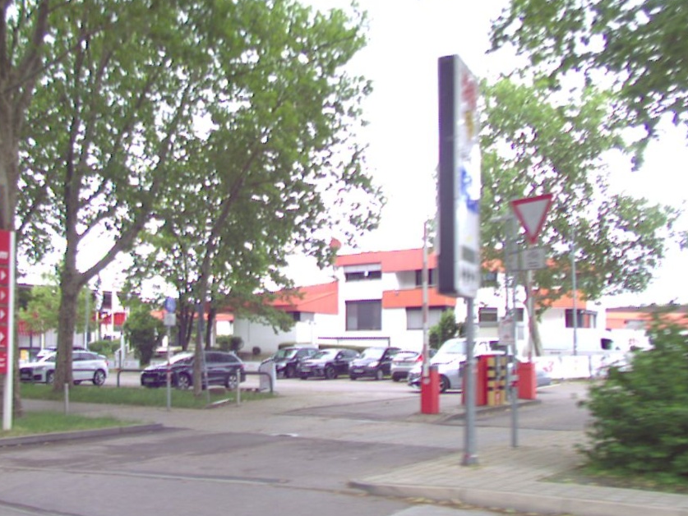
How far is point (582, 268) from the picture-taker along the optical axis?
39.4 metres

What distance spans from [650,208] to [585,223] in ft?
13.8

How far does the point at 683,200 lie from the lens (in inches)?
1522

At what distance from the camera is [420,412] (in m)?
21.0

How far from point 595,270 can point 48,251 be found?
24468mm

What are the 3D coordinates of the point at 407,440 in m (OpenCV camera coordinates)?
(1.10, 3.19, 14.81)

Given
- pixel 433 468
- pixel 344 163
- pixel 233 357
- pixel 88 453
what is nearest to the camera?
pixel 433 468

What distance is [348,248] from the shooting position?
25.6m

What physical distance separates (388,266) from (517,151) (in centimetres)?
1905

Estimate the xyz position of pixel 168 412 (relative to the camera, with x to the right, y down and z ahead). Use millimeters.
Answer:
(-4611, 3919, 20843)

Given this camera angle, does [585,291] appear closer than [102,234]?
No

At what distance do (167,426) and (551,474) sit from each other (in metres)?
9.86

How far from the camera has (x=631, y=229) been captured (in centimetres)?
3774

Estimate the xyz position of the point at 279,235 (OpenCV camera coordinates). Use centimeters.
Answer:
(-214, -71, 2635)

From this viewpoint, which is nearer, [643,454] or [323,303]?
[643,454]

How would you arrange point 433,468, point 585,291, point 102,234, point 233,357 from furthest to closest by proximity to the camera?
point 233,357
point 585,291
point 102,234
point 433,468

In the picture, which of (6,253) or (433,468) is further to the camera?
(6,253)

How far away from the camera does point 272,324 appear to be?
55935 millimetres

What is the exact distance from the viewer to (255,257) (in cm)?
2661

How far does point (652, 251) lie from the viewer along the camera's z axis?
3947 cm

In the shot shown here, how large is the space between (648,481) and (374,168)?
53.7 ft

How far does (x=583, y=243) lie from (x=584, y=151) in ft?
15.6

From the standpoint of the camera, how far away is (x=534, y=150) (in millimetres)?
39761
